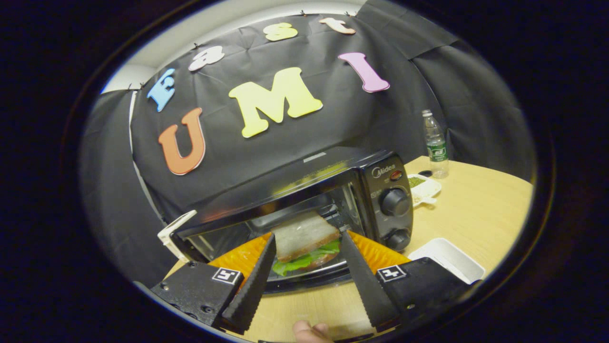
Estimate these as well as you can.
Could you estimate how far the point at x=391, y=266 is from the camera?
Around 6.6 cm.
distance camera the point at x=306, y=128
Around 58.8 cm.
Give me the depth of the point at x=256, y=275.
Around 7.3 cm.
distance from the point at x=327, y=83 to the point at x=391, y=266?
Around 72.3 cm.
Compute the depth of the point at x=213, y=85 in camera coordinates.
Around 50.9 cm.
